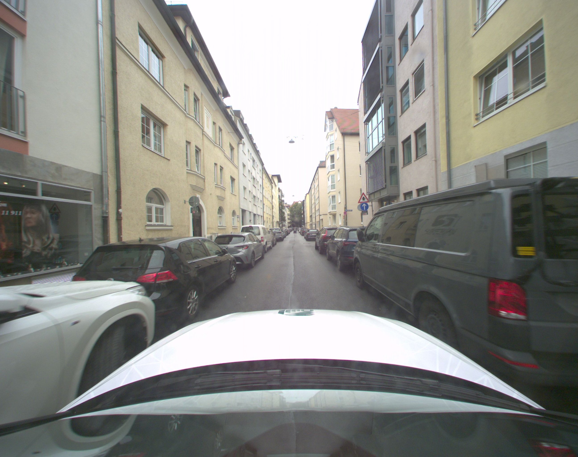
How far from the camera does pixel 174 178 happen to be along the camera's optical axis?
35.6ft

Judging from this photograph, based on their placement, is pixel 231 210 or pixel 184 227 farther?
pixel 231 210

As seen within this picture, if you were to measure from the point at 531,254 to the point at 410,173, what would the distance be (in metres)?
9.95

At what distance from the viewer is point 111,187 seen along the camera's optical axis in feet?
23.1

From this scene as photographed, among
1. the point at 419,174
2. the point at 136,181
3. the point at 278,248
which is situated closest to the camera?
the point at 136,181

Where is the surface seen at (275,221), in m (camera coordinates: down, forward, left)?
(-1.73, 67.87, 5.48)

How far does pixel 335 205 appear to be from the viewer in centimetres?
2944

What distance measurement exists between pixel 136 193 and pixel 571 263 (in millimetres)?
10536

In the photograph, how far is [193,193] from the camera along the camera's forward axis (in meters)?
12.8

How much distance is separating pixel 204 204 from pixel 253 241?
6.75 meters

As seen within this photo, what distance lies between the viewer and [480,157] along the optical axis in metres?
6.48

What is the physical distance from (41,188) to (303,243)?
55.9ft

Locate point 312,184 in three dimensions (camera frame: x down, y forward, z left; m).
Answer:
(-12.71, 65.20, -5.87)

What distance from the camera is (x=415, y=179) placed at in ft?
33.0

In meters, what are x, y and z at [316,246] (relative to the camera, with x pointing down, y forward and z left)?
(1.35, 15.75, -1.73)

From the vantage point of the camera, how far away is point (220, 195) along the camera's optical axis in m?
17.1

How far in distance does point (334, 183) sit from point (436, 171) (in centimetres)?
2152

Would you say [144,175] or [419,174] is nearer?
[144,175]

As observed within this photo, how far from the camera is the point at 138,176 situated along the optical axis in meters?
8.31

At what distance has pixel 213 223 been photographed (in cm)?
1593

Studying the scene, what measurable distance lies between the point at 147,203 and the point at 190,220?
328cm

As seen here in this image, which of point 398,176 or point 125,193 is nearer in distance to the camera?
point 125,193

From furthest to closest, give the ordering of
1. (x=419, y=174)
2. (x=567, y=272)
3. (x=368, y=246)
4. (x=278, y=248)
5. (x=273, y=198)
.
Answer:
(x=273, y=198)
(x=278, y=248)
(x=419, y=174)
(x=368, y=246)
(x=567, y=272)
